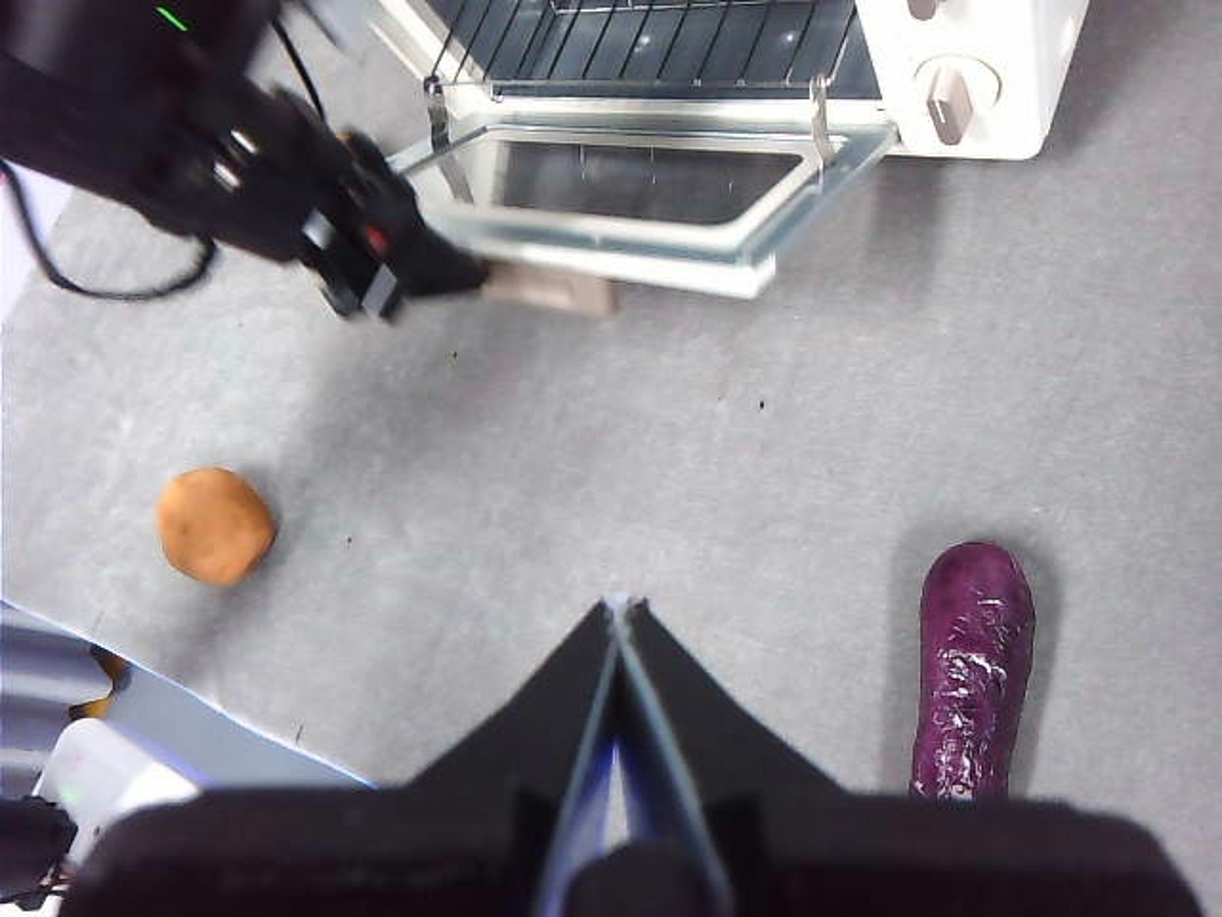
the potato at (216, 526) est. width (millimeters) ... 80
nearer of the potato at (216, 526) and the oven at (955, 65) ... oven
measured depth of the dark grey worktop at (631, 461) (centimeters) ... 48.3
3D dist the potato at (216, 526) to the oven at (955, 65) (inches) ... 18.8
